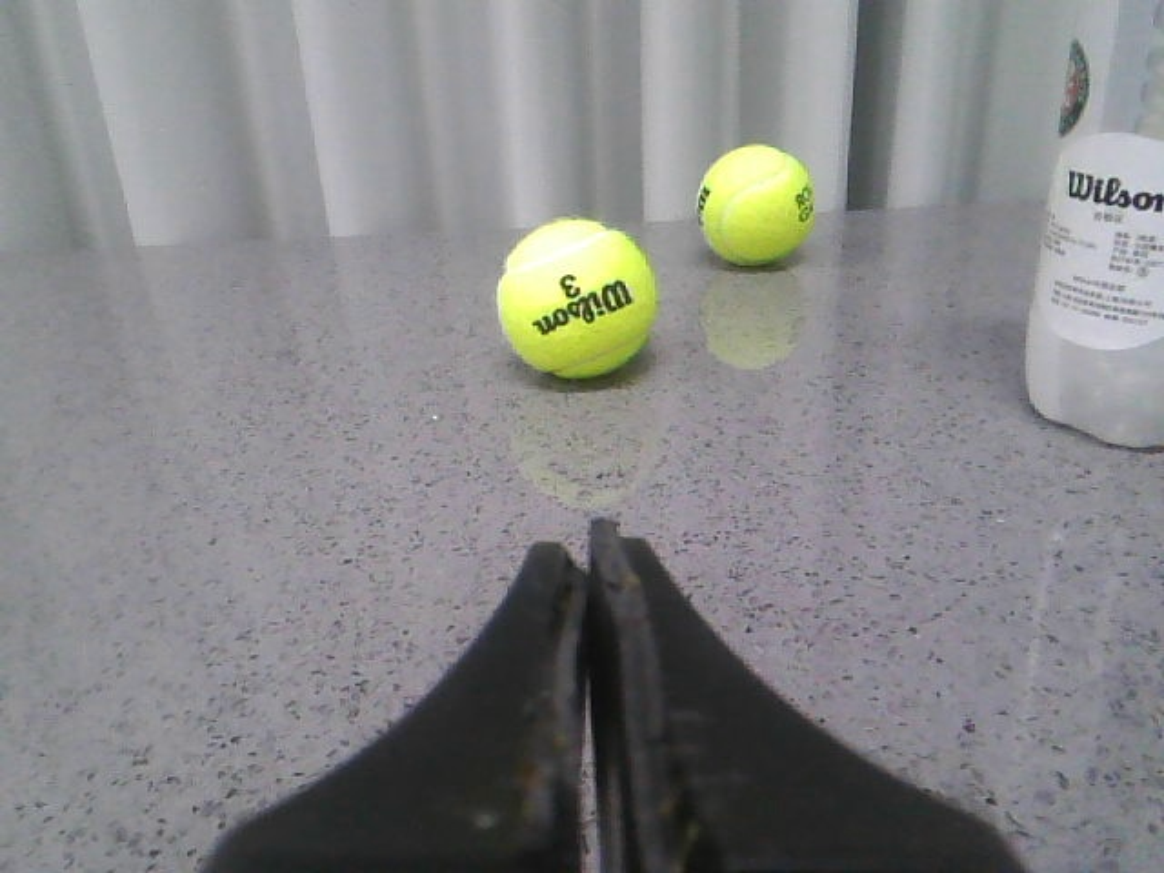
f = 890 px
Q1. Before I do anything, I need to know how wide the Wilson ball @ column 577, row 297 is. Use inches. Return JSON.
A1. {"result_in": 2.6}

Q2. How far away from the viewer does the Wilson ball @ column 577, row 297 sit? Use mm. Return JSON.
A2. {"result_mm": 352}

